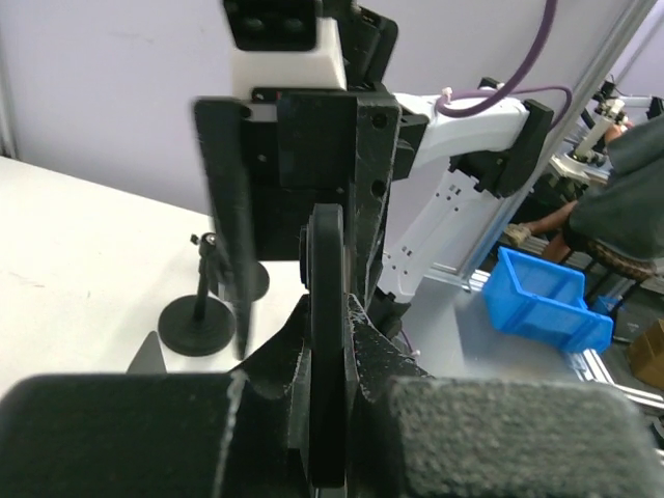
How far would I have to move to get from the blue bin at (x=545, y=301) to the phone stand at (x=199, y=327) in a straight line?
About 62 cm
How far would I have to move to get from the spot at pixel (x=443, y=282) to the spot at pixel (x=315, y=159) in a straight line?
About 75 cm
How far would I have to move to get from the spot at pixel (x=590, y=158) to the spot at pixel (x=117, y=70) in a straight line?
About 236 cm
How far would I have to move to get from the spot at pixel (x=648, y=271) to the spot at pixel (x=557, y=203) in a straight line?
About 62 cm
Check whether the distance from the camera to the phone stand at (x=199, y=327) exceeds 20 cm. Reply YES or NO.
YES
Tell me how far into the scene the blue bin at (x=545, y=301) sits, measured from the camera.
About 77 cm
